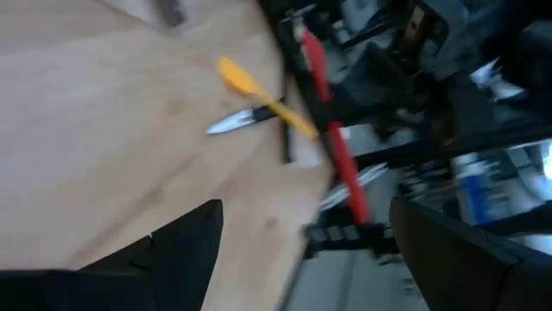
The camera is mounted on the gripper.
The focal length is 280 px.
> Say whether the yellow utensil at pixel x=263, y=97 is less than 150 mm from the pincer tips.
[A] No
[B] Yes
A
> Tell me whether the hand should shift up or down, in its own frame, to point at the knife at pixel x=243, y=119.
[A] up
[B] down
B
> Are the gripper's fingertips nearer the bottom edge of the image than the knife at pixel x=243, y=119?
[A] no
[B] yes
B
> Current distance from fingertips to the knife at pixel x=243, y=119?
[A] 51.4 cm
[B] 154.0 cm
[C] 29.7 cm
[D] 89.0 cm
C
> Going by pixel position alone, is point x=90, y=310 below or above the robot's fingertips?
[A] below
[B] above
A
